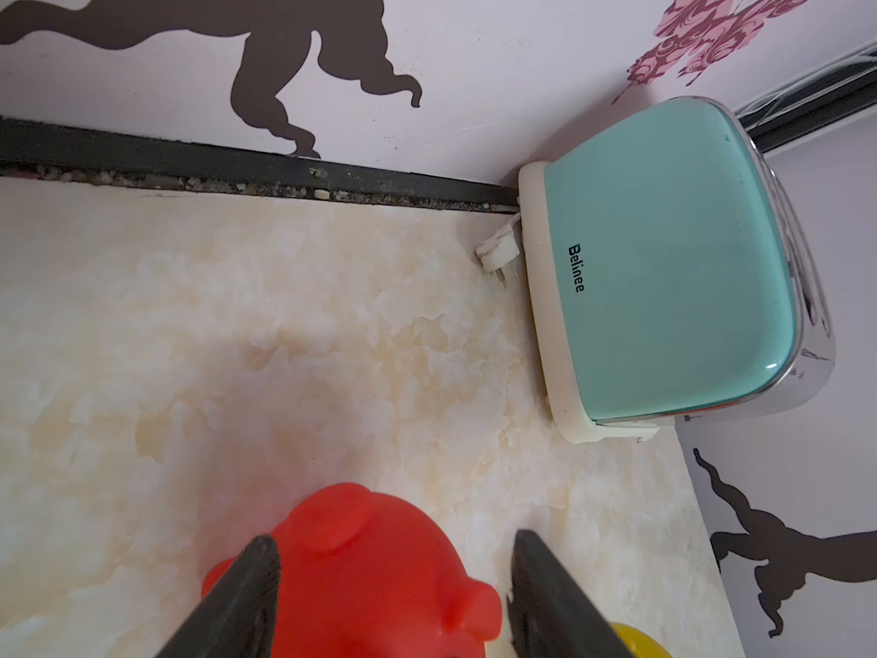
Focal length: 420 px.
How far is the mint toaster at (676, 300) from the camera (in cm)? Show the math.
True size ~ 24.7 cm
Edge pixels: (635, 113), (701, 414)
Apparent size = sqrt((701 - 635)**2 + (414 - 113)**2) = 308 px
Depth = focal length * true size / apparent size = 420 * 24.7 / 308 = 33.7 cm
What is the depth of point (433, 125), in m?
0.34
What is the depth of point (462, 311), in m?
0.36
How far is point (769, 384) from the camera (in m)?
0.29
